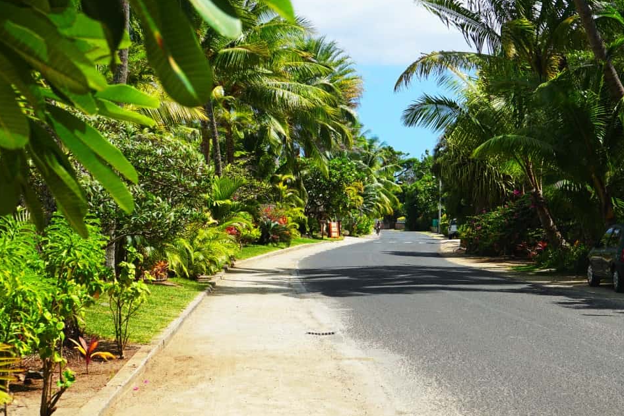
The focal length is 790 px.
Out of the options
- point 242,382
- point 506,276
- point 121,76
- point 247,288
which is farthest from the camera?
point 506,276

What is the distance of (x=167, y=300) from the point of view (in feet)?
46.9

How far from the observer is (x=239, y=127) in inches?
1630

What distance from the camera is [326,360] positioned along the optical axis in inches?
359

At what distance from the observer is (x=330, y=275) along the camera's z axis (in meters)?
23.2

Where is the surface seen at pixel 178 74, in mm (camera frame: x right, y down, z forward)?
(-238, -238, 1402)

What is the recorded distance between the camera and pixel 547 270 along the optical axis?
987 inches

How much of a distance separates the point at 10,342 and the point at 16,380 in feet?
8.75

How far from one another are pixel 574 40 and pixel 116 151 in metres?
23.5

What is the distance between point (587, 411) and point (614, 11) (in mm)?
18064

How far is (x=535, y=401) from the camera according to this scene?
7039mm

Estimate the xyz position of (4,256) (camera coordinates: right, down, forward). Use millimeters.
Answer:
(-2287, 363, 5899)

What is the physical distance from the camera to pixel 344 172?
187 ft

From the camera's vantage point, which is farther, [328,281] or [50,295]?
[328,281]

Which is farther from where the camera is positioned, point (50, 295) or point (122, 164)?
point (50, 295)

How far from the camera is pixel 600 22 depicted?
2368cm

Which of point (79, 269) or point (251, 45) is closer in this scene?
point (79, 269)

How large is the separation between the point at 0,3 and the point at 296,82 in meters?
31.5

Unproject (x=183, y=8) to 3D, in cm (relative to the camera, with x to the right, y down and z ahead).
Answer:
(-25, -38, 151)

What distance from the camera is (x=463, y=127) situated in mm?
27183

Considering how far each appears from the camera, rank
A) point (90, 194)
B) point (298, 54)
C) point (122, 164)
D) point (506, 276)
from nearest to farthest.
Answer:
1. point (122, 164)
2. point (90, 194)
3. point (506, 276)
4. point (298, 54)

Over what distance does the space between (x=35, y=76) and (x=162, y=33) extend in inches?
38.3

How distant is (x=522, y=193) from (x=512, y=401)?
2876 cm
